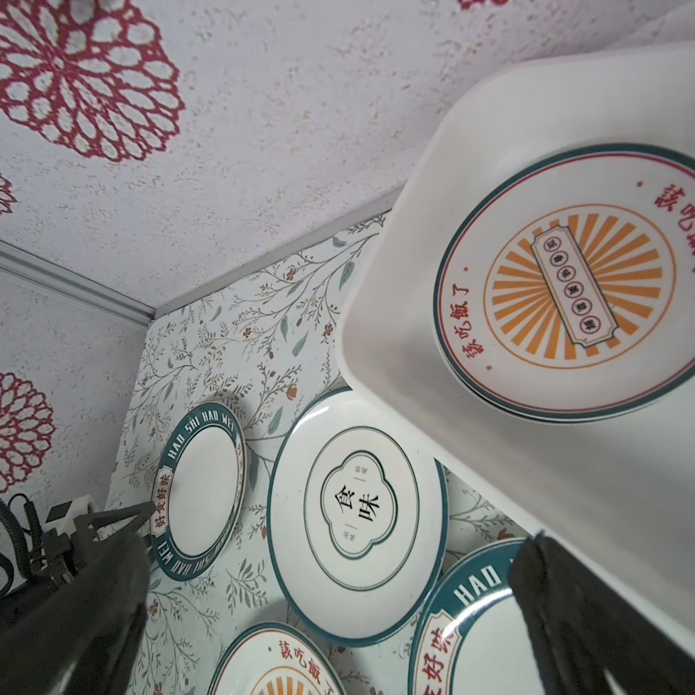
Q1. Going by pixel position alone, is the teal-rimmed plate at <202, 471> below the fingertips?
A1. No.

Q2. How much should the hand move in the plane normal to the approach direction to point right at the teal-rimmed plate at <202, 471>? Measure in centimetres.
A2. 17 centimetres to the left / 26 centimetres down.

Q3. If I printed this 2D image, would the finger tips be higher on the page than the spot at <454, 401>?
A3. No.

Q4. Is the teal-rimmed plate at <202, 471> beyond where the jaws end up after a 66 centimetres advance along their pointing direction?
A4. No.

